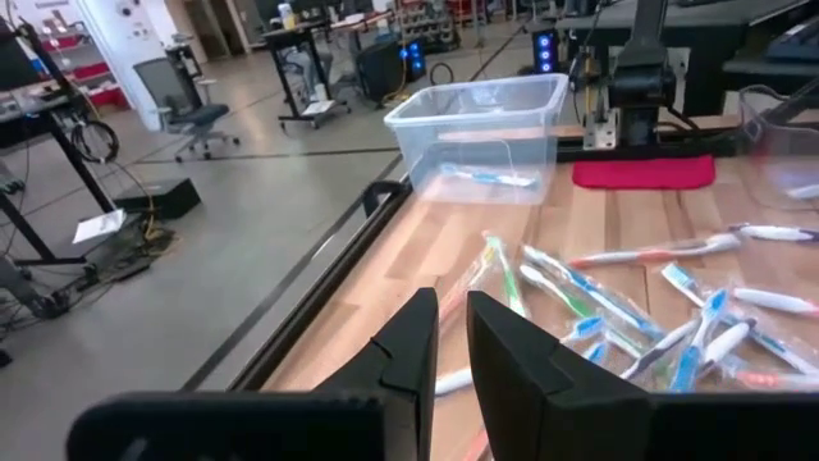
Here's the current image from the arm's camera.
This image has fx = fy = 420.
<question>How far forward is the blue-accented toothbrush at <675, 274>, measured from the fingertips along where the gripper points? Answer in a sentence.</question>
<answer>In the pointing direction, the distance still to close between the jaws and the blue-accented toothbrush at <675, 274> is 0.289 m.</answer>
<question>Whether the blue-accented toothbrush at <675, 274> is to the gripper's right.</question>
<answer>yes</answer>
